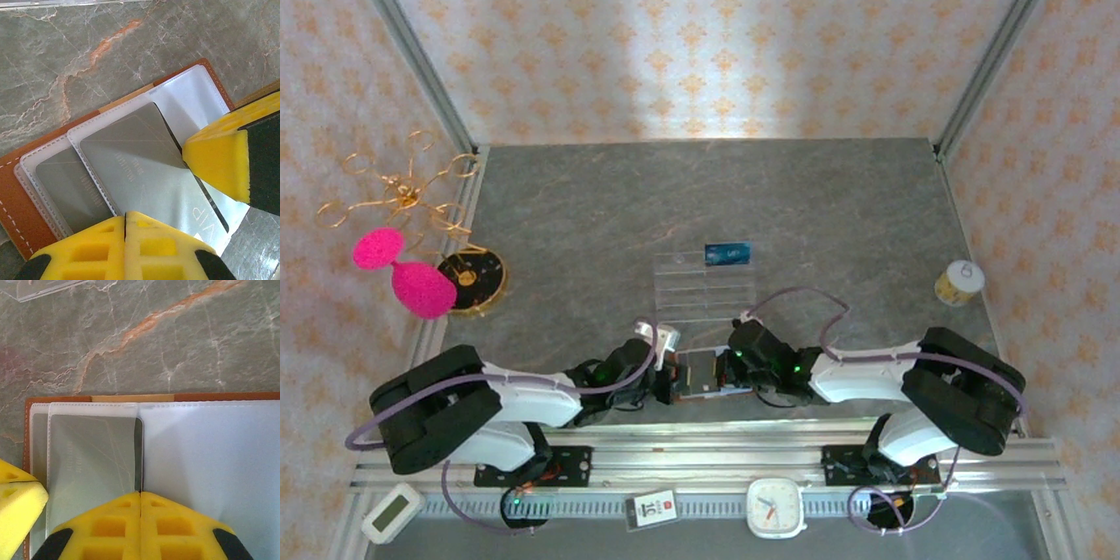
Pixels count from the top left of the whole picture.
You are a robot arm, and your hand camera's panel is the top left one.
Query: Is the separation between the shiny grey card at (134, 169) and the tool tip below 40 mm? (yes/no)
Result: yes
